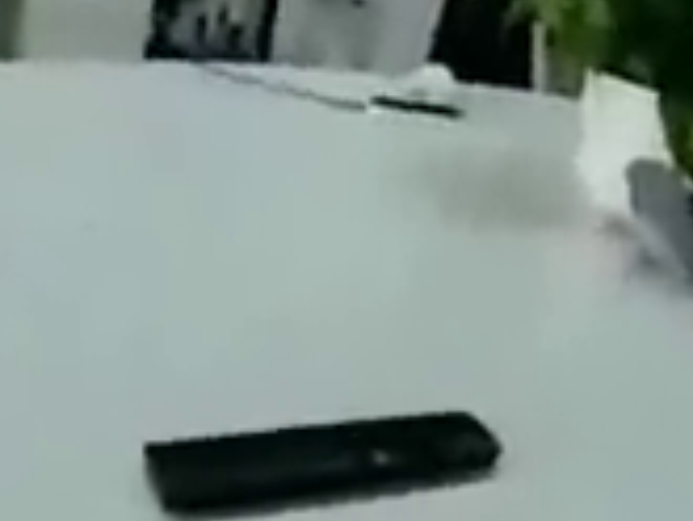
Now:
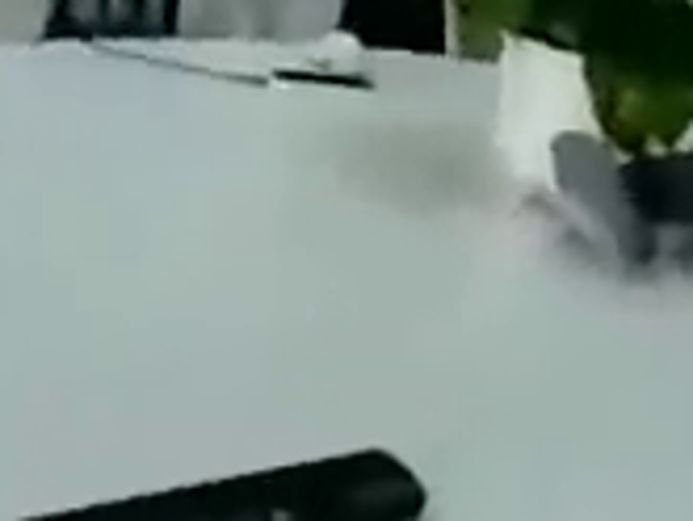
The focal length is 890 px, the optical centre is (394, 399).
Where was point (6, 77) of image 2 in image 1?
[118, 89]
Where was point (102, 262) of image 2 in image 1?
[220, 253]
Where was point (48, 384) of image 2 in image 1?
[174, 346]
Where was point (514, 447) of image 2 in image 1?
[580, 422]
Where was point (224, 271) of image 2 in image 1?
[328, 266]
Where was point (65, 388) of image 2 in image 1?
[189, 350]
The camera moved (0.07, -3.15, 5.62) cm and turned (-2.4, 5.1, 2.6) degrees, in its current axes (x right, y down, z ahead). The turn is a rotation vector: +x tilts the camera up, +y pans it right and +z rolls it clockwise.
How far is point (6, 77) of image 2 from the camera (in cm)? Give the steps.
Same point in image 1: (118, 89)
Lens distortion: too large to triangulate
Depth by eye ≈ 79.5 cm
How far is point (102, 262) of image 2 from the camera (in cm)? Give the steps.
Same point in image 1: (220, 253)
Lens distortion: too large to triangulate
Depth by eye ≈ 46.8 cm
